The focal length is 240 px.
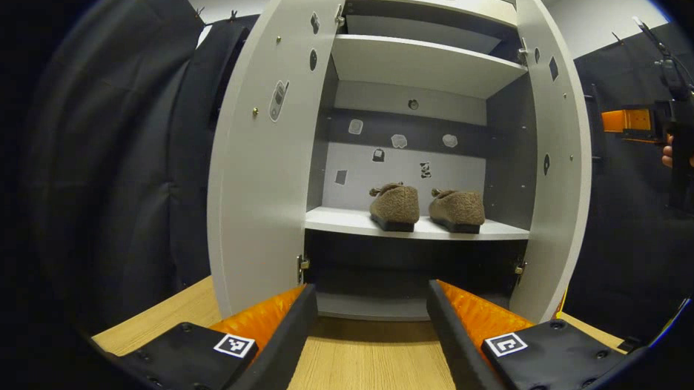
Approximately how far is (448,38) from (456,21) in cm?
10.3

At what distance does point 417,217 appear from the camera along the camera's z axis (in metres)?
0.430

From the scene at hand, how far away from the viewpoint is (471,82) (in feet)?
1.874

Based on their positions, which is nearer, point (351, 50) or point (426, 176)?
point (351, 50)

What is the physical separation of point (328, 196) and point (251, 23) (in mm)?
1043

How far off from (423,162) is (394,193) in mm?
343

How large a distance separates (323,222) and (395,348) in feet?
1.457

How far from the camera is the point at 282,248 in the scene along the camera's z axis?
371mm

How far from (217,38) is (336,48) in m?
0.822

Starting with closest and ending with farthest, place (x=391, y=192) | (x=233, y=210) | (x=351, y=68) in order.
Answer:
1. (x=233, y=210)
2. (x=391, y=192)
3. (x=351, y=68)

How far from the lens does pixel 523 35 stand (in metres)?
0.363

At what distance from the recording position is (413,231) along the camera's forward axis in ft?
1.430

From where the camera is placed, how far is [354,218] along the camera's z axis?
56.5 centimetres

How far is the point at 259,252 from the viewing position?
0.287m

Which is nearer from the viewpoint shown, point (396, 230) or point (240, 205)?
point (240, 205)

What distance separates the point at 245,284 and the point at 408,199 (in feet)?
1.028

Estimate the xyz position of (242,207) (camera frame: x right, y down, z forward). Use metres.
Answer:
(-0.113, 0.017, 0.240)

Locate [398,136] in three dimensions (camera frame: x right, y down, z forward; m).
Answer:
(0.161, -0.208, 0.714)

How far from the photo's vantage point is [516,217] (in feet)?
1.687

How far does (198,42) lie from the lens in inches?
30.14

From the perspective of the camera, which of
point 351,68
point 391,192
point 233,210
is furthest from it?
point 351,68

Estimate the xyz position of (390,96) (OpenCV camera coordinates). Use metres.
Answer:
(0.136, -0.364, 0.699)
